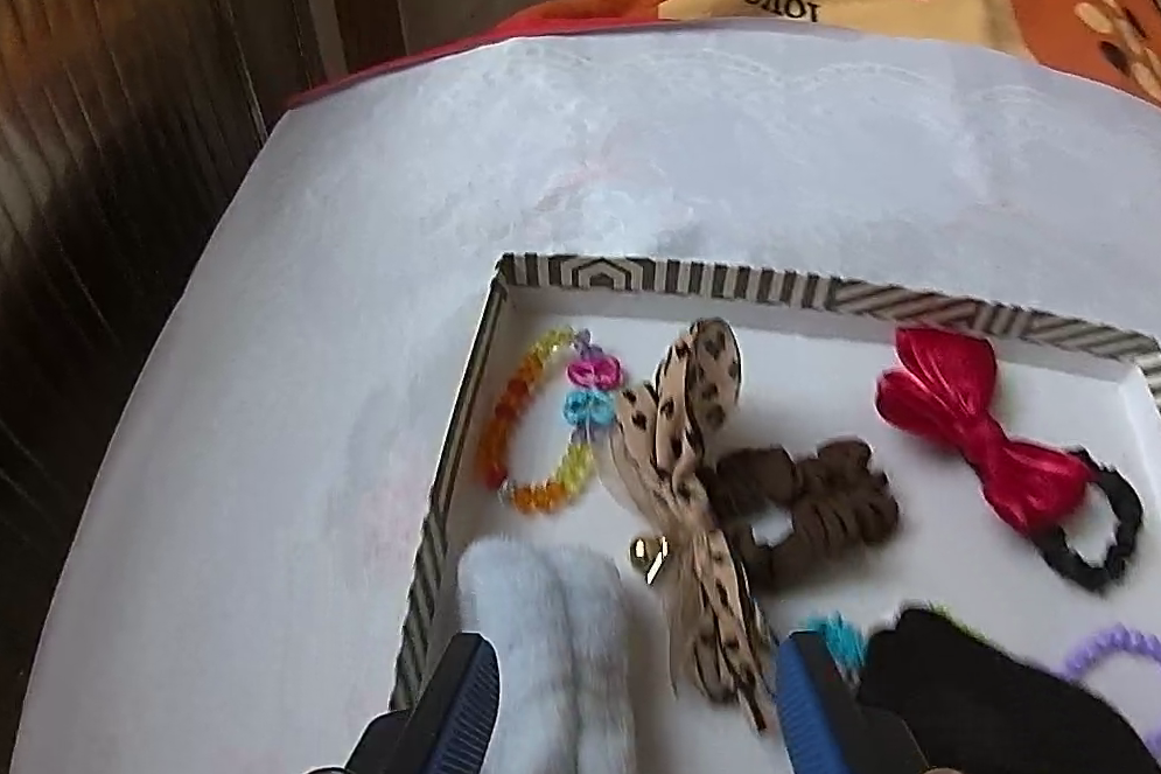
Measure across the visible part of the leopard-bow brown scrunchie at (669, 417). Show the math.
Physical size ~ 12.0 cm
Edge pixels: (668, 353), (708, 698)
Size in pixels = sqrt((708 - 668)**2 + (698 - 353)**2) = 347 px
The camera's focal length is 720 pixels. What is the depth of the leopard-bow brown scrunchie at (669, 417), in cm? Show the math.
Depth = focal length * physical size / size in pixels = 720 * 12.0 / 347 = 24.9 cm
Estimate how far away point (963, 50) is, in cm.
36.2
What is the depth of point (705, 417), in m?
0.25
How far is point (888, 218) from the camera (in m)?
0.34
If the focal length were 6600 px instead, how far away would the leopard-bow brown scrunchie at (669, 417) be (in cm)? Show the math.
Depth = focal length * physical size / size in pixels = 6600 * 12.0 / 347 = 228.2 cm
